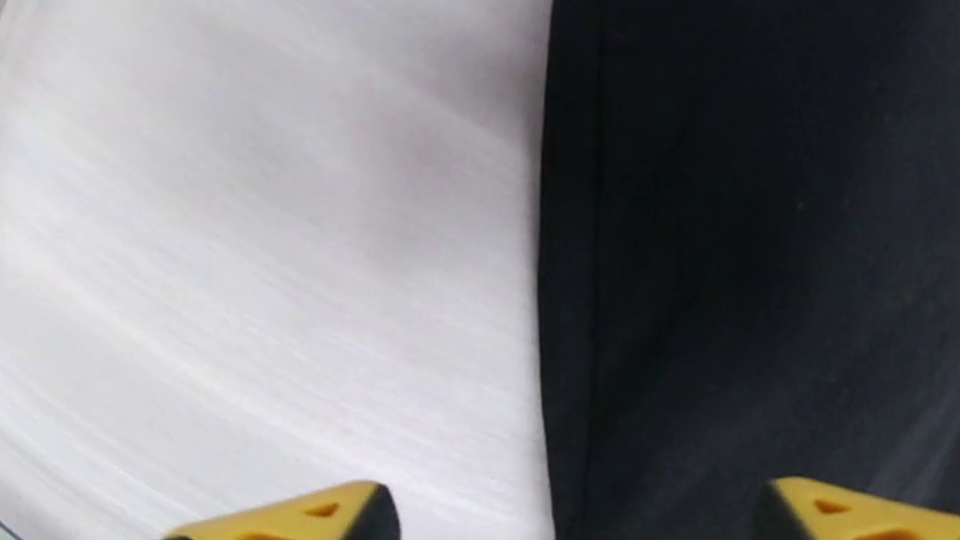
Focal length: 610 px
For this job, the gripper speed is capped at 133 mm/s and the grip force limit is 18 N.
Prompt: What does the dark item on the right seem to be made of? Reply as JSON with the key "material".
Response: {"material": "fabric"}

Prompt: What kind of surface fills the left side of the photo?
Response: The left side is filled by a pale, whitish surface with soft diagonal streaks.

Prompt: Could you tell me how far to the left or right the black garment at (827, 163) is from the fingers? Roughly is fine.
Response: Close to 7 cm right.

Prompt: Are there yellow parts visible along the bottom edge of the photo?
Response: Yes, two yellow parts can be seen along the bottom edge.

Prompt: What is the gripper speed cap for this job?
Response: The gripper speed is capped at 133 mm/s.

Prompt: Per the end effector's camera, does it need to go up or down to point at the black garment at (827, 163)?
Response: The answer is up.

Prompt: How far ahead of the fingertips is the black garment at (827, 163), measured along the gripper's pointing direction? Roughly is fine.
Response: 9 cm in the pointing direction.

